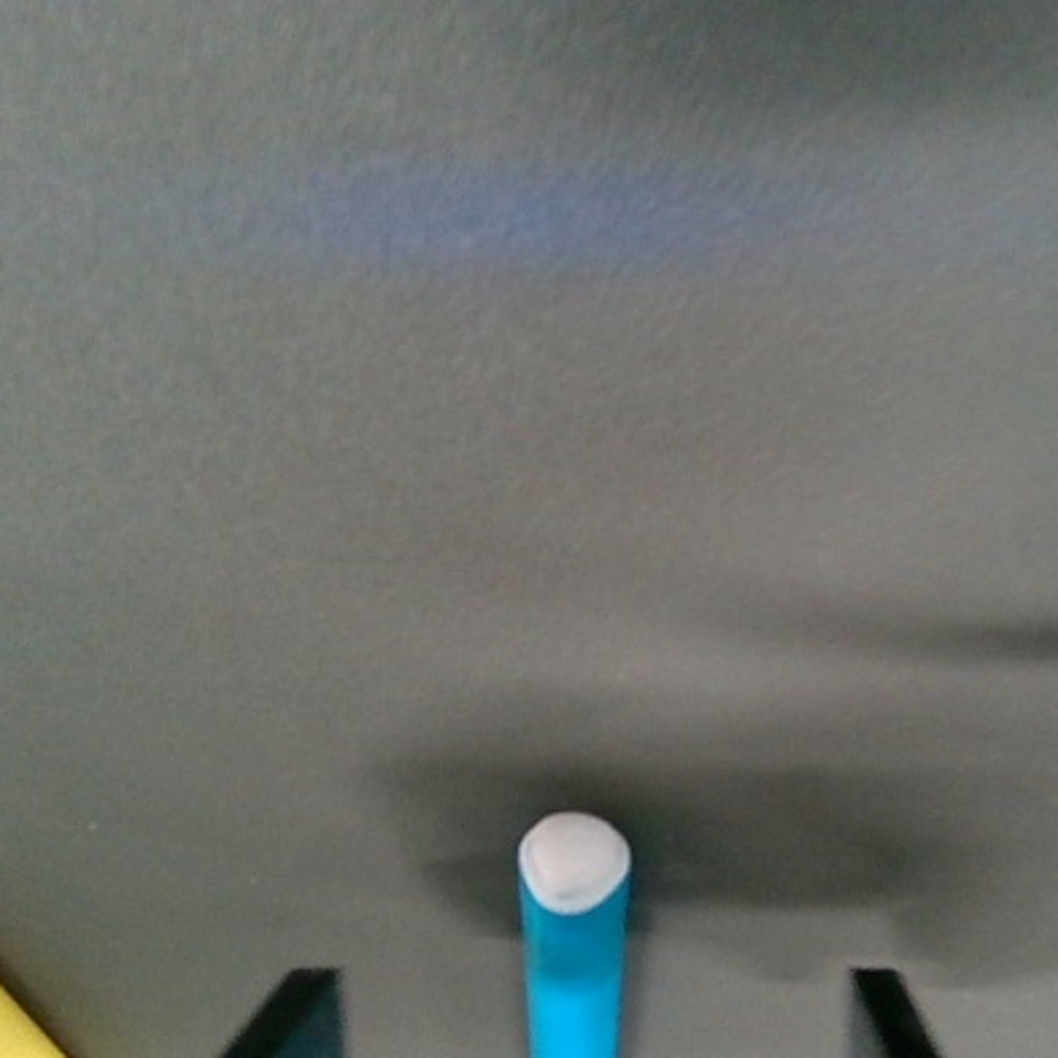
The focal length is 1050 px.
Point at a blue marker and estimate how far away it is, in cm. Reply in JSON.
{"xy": [570, 856], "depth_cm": 14.0}
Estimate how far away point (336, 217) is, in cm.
9.2
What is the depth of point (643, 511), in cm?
11.0
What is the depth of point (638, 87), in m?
0.081
